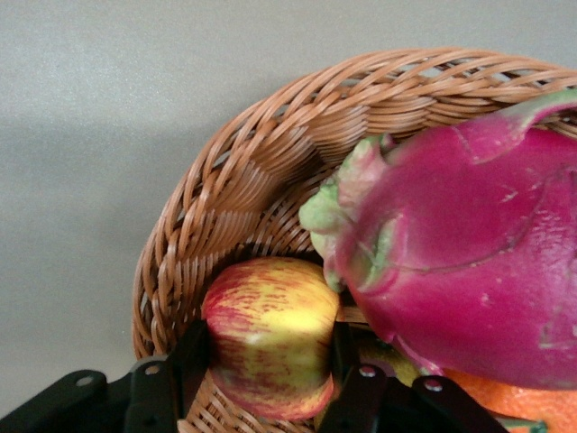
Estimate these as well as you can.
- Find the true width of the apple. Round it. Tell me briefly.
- Around 5 cm, I'd say.
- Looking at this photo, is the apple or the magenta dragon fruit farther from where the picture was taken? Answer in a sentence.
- The farther one is the apple.
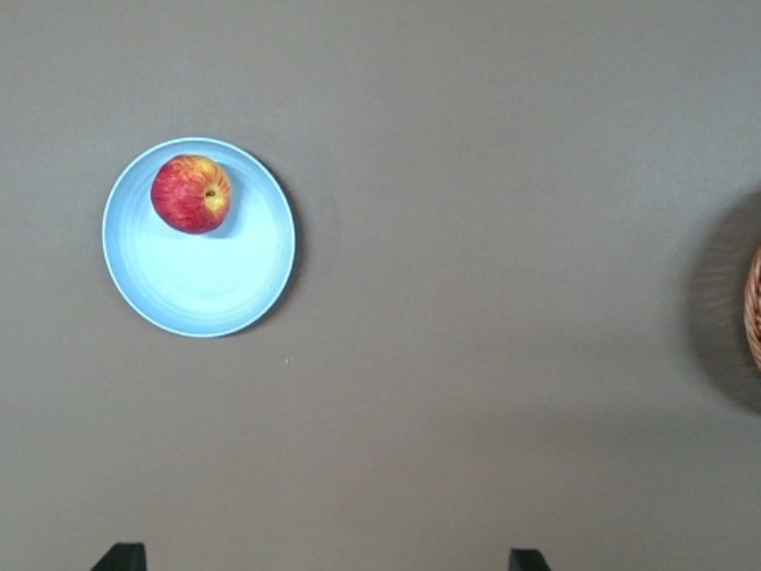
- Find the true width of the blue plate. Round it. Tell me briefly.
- Around 20 cm, I'd say.
